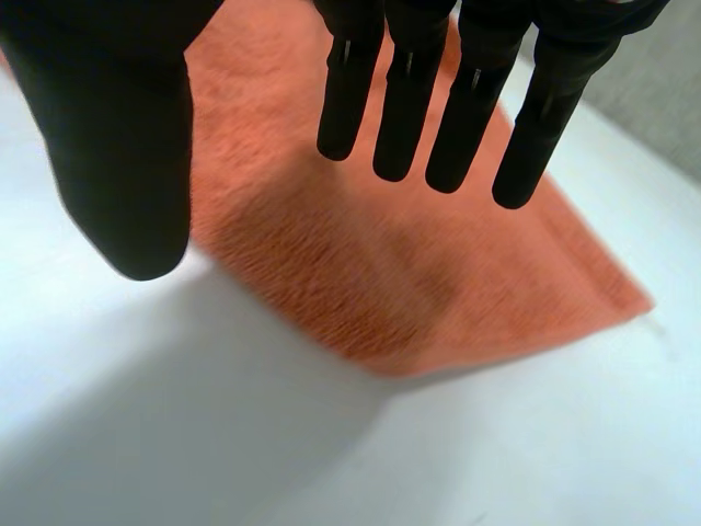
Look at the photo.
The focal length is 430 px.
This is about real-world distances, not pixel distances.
distance from the spot at (616, 101) to the spot at (564, 185)? No need to be exact.

26 centimeters

From the spot at (641, 126), how far is the spot at (641, 58)? No need to be exact.

8 centimeters

What's the depth of the spot at (641, 58) in this frame? No need to be exact.

52 centimeters

Measure how much further back the spot at (641, 126) is relative to the spot at (564, 185). No need to be exact.

16 centimeters

So how far away from us is the spot at (589, 94) in this picture? No need to be exact.

56 centimeters

Depth of the spot at (616, 101) from the viewer? No need to be exact.

55 centimeters

How far is the spot at (601, 79) from me, looking through this camera? No need to be exact.

55 centimeters

How far apart, point to point, are the spot at (589, 94) and the spot at (608, 69)? No need to be exact.

3 centimeters

